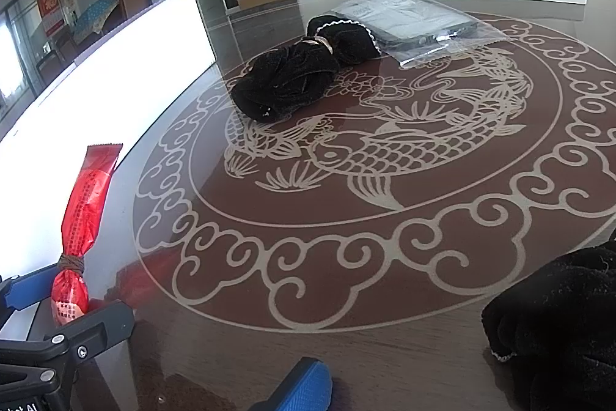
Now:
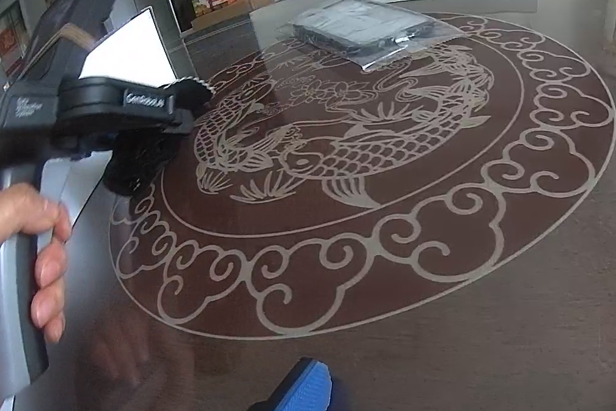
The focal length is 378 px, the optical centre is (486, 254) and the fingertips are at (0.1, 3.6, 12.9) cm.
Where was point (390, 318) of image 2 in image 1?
[400, 325]
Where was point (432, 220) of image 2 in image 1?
[455, 228]
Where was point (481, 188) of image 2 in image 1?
[508, 200]
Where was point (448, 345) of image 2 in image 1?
[456, 362]
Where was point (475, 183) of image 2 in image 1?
[503, 194]
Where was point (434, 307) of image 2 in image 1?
[446, 319]
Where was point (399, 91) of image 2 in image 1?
[435, 91]
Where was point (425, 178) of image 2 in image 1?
[452, 184]
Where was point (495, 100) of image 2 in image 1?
[532, 109]
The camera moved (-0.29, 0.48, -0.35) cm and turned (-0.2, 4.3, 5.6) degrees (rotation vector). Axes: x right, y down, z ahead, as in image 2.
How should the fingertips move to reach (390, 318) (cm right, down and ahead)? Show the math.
Match in image 1: (400, 325)
Lens distortion: small
With the camera's turn undone = (400, 325) rotated by (0.2, -4.3, -5.6) degrees = (377, 335)
Disparity in y = 335 − 318 = 17 px
Pixels from centre = 335 − 254 = 81 px
Depth = (focal length × move down − pixels from centre × move ahead) ÷ disparity = (378 × 0.48 − 81 × (-0.35)) ÷ 17 = (181.44 − (-28.35)) ÷ 17 = 209.79 ÷ 17 = 12.3 cm
Right of the camera = (x − centre x) × depth ÷ focal length = (390 − 486) × 12.3 ÷ 378 = -3.1 cm
Down from the camera = (y − centre y) × depth ÷ focal length = (318 − 254) × 12.3 ÷ 378 = 2.1 cm
From the fingertips = (right, down, depth) − fingertips = (-3.1, 2.1, 12.3) − (0.1, 3.6, 12.9) = (-3.2, -1.5, -0.6) cm
Between the fingers? maybe
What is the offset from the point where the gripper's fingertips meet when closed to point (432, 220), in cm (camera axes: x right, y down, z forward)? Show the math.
Match in image 1: (455, 228)
Lens distortion: small
With the camera's turn undone = (455, 228) rotated by (0.2, -4.3, -5.6) degrees = (424, 231)
Disparity in y = 231 − 220 = 11 px
Pixels from centre = 231 − 254 = -23 px
Depth = (focal length × move down − pixels from centre × move ahead) ÷ disparity = (378 × 0.48 − (-23) × (-0.35)) ÷ 11 = (181.44 − 8.05) ÷ 11 = 173.39 ÷ 11 = 15.8 cm
Right of the camera = (x − centre x) × depth ÷ focal length = (432 − 486) × 15.8 ÷ 378 = -2.3 cm
Down from the camera = (y − centre y) × depth ÷ focal length = (220 − 254) × 15.8 ÷ 378 = -1.4 cm
From the fingertips = (right, down, depth) − fingertips = (-2.3, -1.4, 15.8) − (0.1, 3.6, 12.9) = (-2.4, -5.0, 2.9) cm
Between the fingers? no
